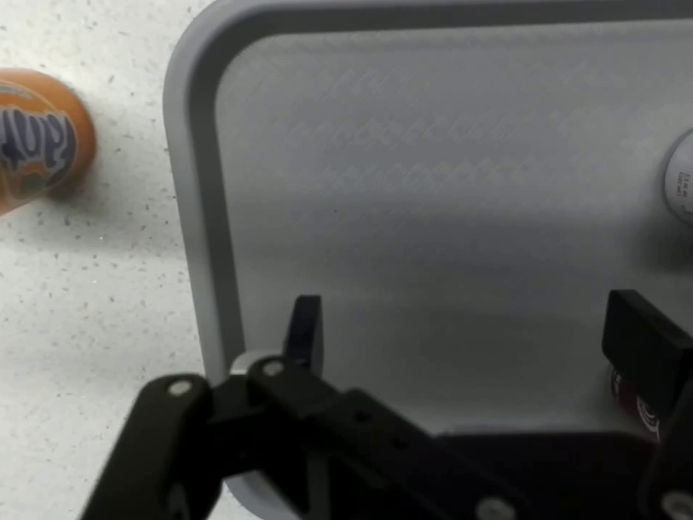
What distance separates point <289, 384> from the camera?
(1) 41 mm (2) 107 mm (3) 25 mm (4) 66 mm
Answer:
(2)
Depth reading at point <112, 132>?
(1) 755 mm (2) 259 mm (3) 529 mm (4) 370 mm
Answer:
(2)
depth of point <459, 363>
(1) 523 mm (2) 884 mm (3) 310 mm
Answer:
(3)
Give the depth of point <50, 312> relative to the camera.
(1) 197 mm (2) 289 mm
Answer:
(2)
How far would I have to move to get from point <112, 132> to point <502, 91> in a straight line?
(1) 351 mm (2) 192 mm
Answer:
(2)
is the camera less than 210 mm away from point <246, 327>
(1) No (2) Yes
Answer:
(1)
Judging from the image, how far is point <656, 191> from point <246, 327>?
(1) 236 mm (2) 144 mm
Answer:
(1)
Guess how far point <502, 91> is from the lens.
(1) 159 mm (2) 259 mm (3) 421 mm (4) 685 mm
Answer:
(2)
